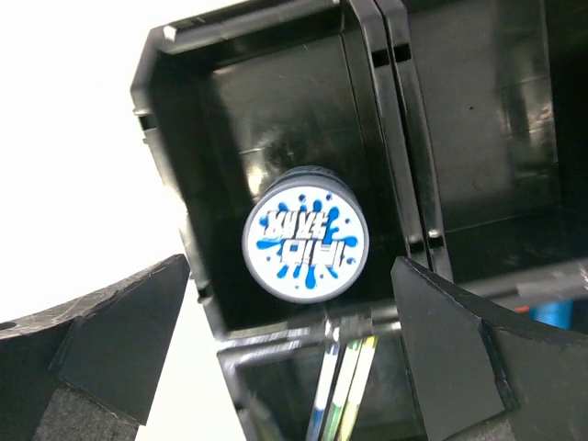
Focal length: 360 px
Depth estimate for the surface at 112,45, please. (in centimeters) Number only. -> 23
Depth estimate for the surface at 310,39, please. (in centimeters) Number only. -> 22
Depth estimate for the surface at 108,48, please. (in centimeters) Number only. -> 23
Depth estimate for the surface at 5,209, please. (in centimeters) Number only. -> 26
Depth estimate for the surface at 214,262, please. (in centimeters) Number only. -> 20
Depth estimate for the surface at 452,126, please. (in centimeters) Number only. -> 23
